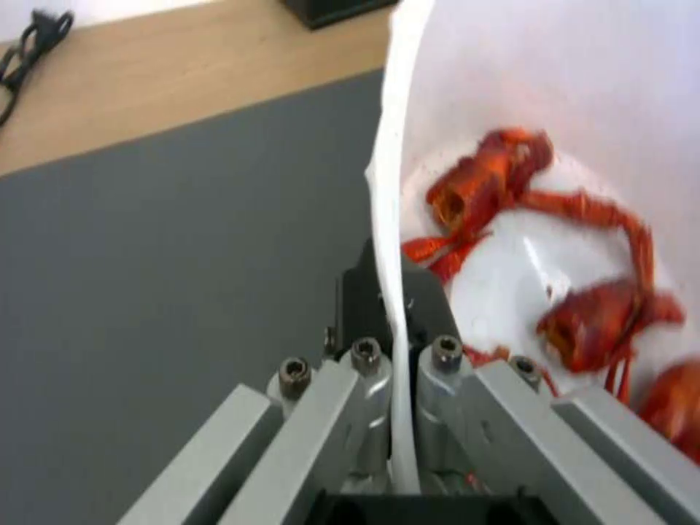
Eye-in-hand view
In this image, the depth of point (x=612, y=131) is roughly 0.19 meters.
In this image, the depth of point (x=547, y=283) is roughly 0.20 meters.
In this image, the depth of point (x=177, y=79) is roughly 0.41 meters.
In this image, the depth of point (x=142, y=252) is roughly 0.27 meters.
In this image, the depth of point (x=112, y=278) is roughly 0.25 meters.
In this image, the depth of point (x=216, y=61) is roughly 0.43 meters.
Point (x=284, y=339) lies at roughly 0.23 meters from the camera.
